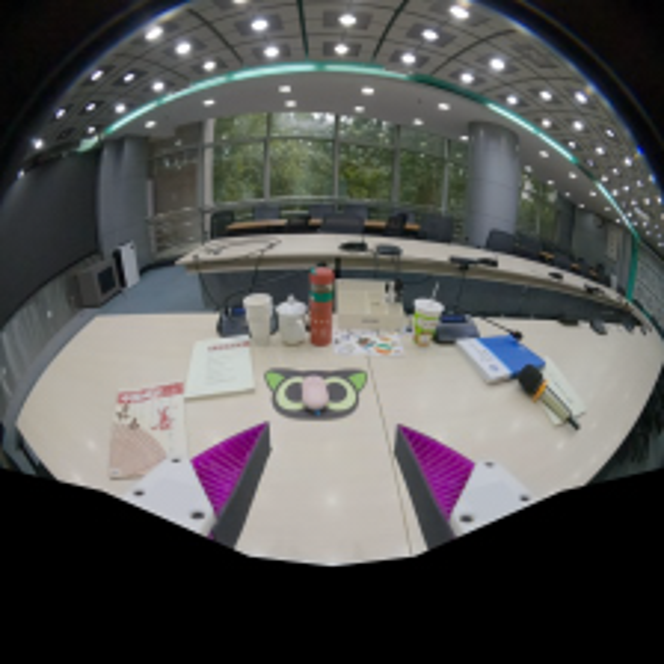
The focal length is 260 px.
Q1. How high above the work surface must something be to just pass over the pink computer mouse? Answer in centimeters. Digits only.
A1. 2.8

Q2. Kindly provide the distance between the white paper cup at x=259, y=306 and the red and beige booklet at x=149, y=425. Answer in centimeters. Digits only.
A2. 42.5

